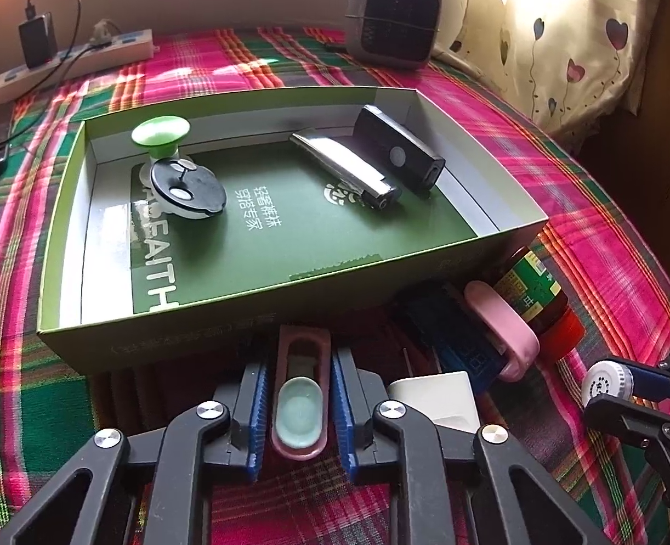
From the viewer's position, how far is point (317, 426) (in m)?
0.10

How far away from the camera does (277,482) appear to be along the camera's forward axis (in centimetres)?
10.0

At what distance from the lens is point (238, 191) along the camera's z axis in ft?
0.58

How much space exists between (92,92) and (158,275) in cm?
25.9

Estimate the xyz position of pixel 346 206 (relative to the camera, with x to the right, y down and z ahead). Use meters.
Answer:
(0.007, -0.036, 0.186)

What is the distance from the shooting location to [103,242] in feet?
0.45

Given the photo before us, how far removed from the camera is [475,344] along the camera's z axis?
13.1cm

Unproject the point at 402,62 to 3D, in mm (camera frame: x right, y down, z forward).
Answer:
(93, -263, 364)

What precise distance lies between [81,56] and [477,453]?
47.2 cm

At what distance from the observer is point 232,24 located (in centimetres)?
41.5

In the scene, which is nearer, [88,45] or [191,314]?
[191,314]

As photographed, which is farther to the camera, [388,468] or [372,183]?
[372,183]

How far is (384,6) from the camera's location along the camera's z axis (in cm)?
30.4

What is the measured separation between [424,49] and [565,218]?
0.895ft

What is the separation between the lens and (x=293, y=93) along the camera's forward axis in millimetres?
199

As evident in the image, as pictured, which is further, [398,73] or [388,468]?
[398,73]

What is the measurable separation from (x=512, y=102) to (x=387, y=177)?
490 millimetres

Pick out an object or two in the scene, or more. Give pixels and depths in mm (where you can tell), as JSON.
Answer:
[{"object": "silver lighter", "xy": [344, 170], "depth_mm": 189}, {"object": "black round gadget", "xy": [188, 190], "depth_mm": 146}, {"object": "charger", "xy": [38, 41]}, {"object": "green cardboard box", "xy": [188, 330], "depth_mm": 101}, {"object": "teal inset", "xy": [299, 412], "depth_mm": 103}, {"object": "green suction cup", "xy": [160, 135], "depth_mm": 150}]
